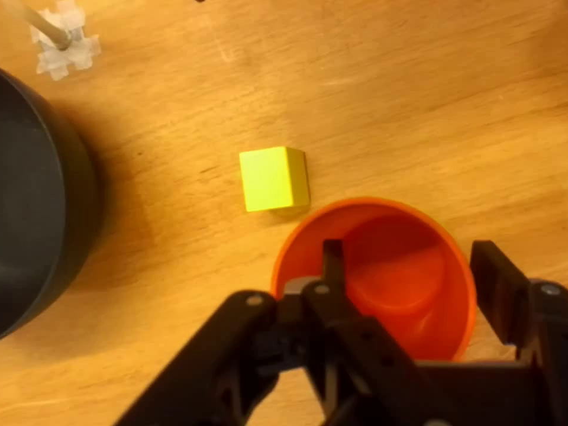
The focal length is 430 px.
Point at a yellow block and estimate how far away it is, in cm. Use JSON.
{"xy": [273, 166], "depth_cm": 24.5}
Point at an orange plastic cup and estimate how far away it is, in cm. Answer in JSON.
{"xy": [410, 284], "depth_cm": 20.4}
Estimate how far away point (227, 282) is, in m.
0.282
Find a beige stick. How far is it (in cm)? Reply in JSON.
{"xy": [39, 24], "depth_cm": 26.5}
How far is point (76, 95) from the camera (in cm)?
29.1
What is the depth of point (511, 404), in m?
0.085
